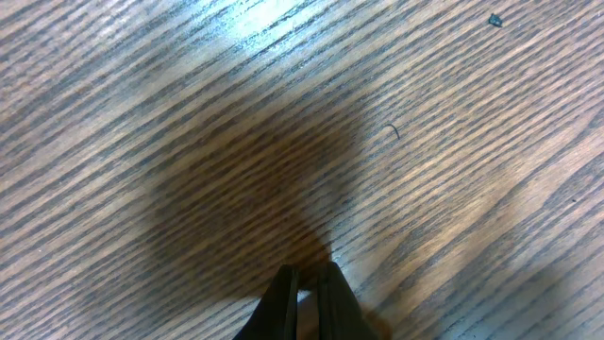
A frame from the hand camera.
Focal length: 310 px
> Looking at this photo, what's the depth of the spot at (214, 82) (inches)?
3in
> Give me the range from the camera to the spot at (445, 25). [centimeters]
8cm
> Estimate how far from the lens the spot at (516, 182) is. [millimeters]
99mm
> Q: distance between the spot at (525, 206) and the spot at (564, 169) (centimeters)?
2cm
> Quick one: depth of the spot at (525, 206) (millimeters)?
102mm
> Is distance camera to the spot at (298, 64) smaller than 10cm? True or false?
True
